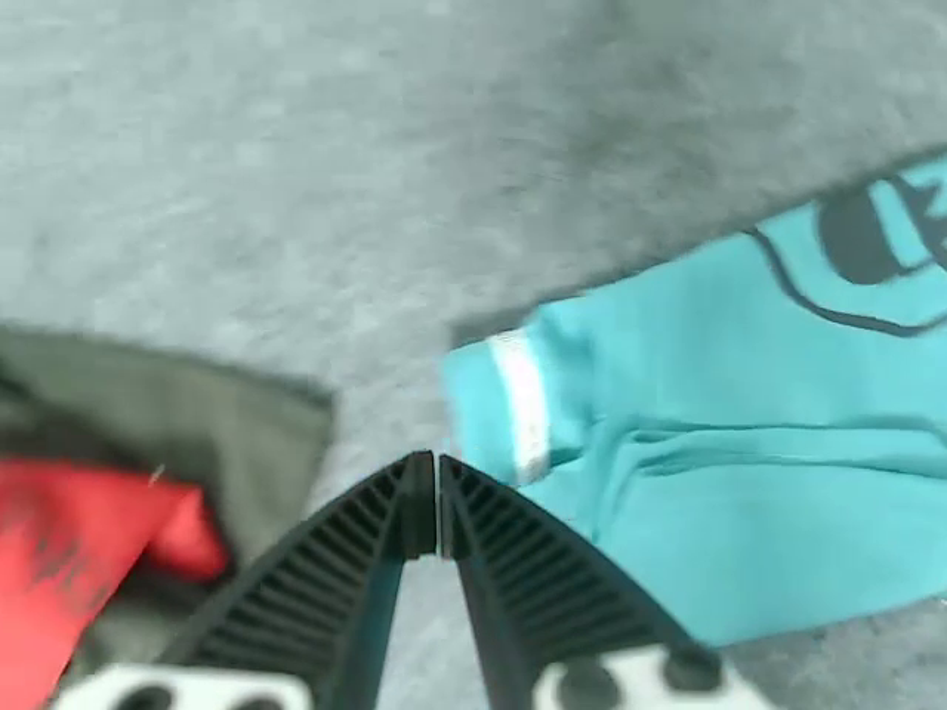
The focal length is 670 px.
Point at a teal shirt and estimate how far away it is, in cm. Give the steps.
Location: (728, 413)
Edges: (686, 254), (810, 626)
Span in the image = sqrt((810 - 686)^2 + (626 - 254)^2) = 392 px
Actual span ≈ 14.5 cm
Distance from the camera = focal length * actual span / span in the image = 670 * 14.5 / 392 = 24.8 cm
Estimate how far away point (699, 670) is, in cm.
7.5
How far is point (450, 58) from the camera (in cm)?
23.2
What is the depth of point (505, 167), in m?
0.235
